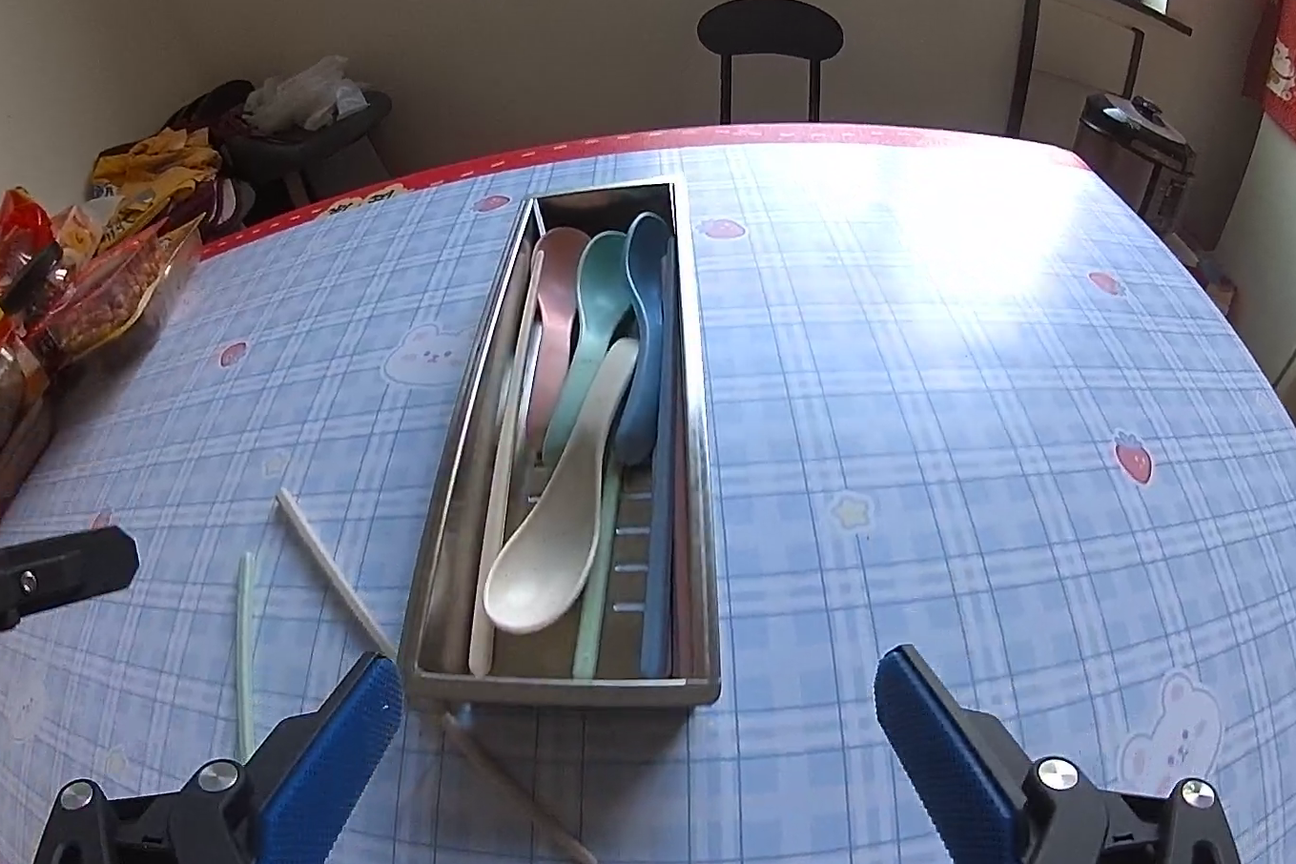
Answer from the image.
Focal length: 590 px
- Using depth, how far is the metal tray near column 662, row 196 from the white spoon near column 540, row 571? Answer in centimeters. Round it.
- That's roughly 23 cm.
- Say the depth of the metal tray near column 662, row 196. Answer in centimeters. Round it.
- It's about 31 cm away.
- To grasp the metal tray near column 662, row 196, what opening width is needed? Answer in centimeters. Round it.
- About 10 cm across.
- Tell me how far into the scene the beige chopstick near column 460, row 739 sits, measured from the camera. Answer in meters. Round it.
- The depth is 0.18 m.
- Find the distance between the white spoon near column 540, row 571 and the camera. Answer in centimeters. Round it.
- That's 21 cm.
